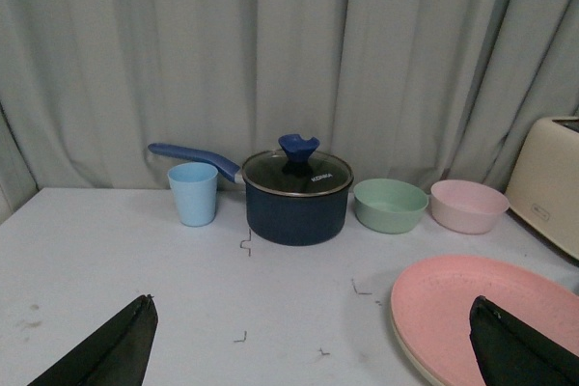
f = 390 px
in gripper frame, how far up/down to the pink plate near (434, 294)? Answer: down by 248 millimeters
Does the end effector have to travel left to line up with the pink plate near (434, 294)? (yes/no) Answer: no
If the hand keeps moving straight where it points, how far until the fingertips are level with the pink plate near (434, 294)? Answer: 283 millimeters
